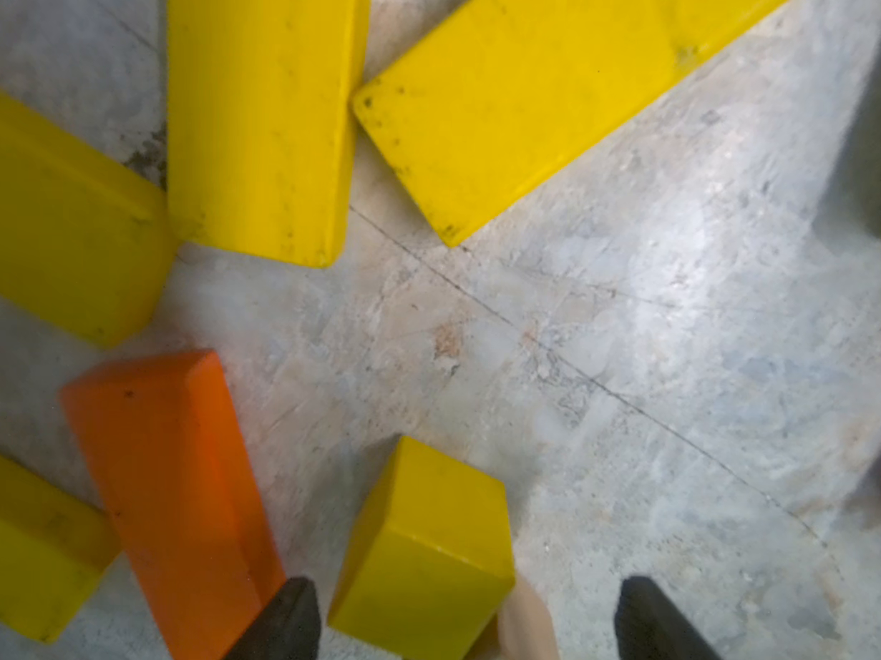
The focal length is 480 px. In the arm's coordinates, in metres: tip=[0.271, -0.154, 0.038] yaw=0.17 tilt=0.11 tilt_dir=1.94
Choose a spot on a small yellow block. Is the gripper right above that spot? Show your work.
Small yellow block: at (427, 552)
Spot straight below the gripper: (467, 589)
Offset right in the image ~ -0.008 m
Offset up in the image ~ 0.008 m
Image right, in the arm's axes = (cos(yaw), sin(yaw)) = (cos(0.17), sin(0.17)) = (0.986, 0.169)
Image up, in the arm's axes = (-sin(yaw), cos(yaw)) = (-0.169, 0.986)
Move = offset right * image right + offset up * image up = -0.008 * (0.986, 0.169) + 0.008 * (-0.169, 0.986) = (-0.009, 0.007) m
Goal = tip + move = (0.271, -0.154) + (-0.009, 0.007) = (0.262, -0.147) m
Distance to move = sqrt((-0.009)**2 + 0.007**2) = 0.011 m
Lined up (within 0.02 m)? 0.011 < 0.02, so yes
